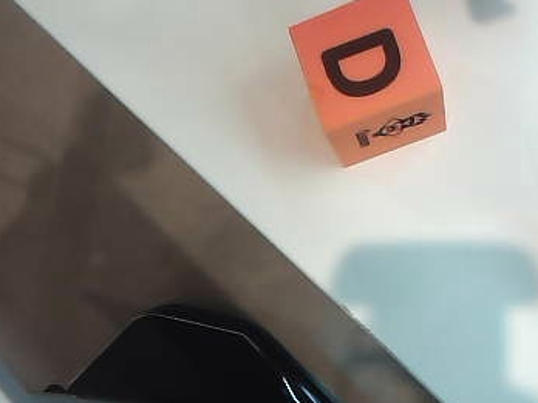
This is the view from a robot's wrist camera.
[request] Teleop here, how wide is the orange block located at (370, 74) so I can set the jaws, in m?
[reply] 0.050 meters
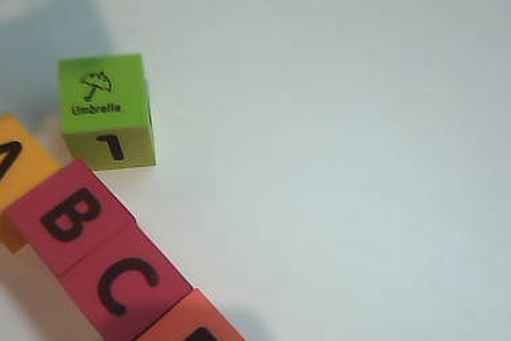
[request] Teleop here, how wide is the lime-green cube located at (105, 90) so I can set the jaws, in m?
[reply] 0.051 meters
